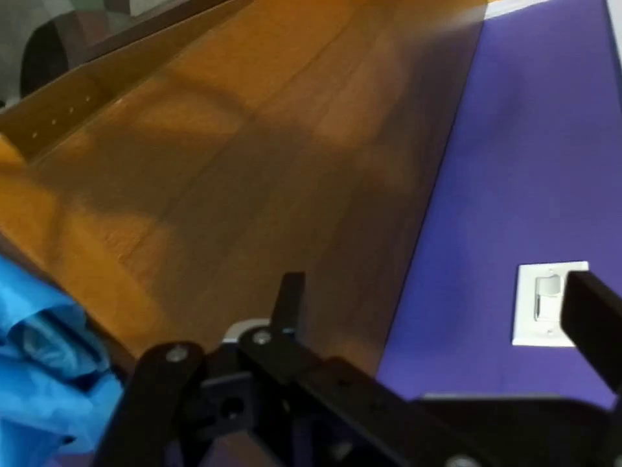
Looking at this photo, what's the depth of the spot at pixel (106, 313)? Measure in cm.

The depth is 27.4 centimeters.

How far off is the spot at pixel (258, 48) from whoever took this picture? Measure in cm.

43.4 centimeters or so.

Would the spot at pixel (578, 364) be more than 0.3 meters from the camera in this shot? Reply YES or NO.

YES

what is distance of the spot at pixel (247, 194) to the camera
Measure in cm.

39.1 centimeters.

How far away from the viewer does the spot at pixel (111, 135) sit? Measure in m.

0.293 meters from the camera.

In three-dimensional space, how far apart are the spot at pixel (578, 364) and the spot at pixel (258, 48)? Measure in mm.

They're about 434 millimeters apart.

